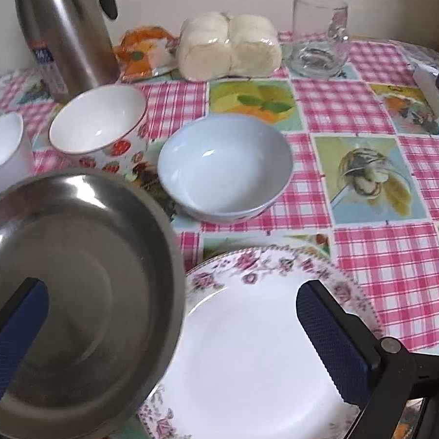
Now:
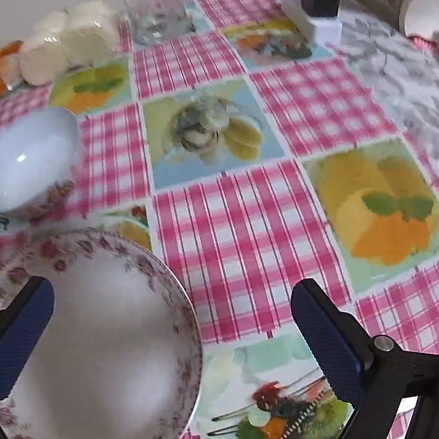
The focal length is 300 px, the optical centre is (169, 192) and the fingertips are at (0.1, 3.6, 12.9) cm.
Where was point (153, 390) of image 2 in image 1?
[327, 398]
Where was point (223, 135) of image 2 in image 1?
[383, 187]
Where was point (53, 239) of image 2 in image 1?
[256, 252]
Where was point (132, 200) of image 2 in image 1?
[315, 228]
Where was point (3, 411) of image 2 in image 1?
[161, 424]
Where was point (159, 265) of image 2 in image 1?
[359, 292]
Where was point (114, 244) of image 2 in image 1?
[318, 267]
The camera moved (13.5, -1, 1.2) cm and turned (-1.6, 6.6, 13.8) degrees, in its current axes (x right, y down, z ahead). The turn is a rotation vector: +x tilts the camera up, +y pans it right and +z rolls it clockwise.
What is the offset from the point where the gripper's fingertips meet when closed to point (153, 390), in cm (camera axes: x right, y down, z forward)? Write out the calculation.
Same point in image 1: (327, 398)
Lens distortion: too large to triangulate
Depth ≈ 16.0 cm
Right of the camera ≈ -1.0 cm
Down from the camera ≈ 12.5 cm
From the fingertips = (right, down, depth) − fingertips = (-1.0, 12.5, 16.0) − (0.1, 3.6, 12.9) = (-1.1, 8.9, 3.1) cm
Between the fingers? no
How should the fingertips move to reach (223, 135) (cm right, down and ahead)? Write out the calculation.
Same point in image 1: (383, 187)
Lens distortion: too large to triangulate
Depth ≈ 26.3 cm
Right of the camera ≈ 4.8 cm
Down from the camera ≈ -5.2 cm
From the fingertips = (right, down, depth) − fingertips = (4.8, -5.2, 26.3) − (0.1, 3.6, 12.9) = (4.7, -8.8, 13.4) cm
Between the fingers? no
